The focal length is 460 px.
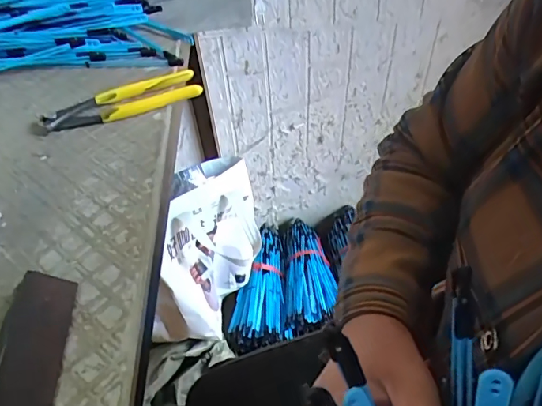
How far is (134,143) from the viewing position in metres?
0.44

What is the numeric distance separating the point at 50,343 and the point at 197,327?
0.56 meters

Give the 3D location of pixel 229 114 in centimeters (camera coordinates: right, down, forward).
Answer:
(-8.3, -17.8, 91.2)

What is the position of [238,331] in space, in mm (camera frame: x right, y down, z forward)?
(-66, 260, 921)

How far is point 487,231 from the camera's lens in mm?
249

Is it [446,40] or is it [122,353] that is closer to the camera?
[122,353]

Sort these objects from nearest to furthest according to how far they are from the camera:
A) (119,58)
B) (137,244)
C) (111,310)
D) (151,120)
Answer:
1. (111,310)
2. (137,244)
3. (151,120)
4. (119,58)

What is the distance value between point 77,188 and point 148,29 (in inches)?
10.72

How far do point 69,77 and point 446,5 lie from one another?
0.61m

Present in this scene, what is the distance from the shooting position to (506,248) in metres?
0.23

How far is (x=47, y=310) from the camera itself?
30.8cm

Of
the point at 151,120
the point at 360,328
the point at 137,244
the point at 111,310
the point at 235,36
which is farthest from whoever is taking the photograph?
the point at 235,36

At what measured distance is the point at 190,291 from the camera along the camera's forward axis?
2.702 feet

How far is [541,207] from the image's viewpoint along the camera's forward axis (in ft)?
0.73

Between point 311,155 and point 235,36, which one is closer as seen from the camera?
point 235,36

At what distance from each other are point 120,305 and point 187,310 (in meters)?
0.52

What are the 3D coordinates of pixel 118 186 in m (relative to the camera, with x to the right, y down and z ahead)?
(-0.134, -0.015, 0.402)

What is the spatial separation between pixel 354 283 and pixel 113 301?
0.17m

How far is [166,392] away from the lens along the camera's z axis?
87.1cm

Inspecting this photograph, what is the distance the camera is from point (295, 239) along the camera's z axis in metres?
1.07

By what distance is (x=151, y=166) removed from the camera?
0.42 meters

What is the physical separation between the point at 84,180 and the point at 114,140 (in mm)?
55

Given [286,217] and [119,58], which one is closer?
[119,58]
